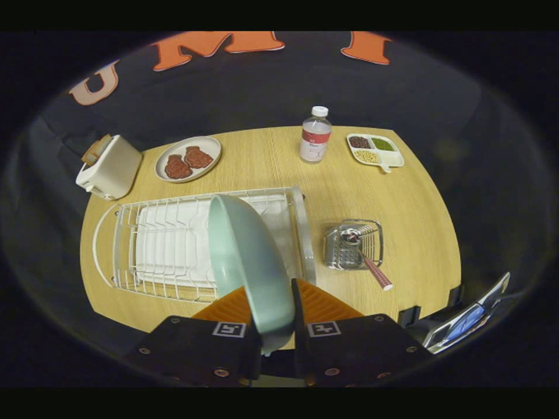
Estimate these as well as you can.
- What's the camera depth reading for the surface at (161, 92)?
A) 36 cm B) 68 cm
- A
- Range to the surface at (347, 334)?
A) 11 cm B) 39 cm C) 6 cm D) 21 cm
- C
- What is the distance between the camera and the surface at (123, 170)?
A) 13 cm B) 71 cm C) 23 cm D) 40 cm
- D
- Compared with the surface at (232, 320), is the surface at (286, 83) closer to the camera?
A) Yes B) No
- B
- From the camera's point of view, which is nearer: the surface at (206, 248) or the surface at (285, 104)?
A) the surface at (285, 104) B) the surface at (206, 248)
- B
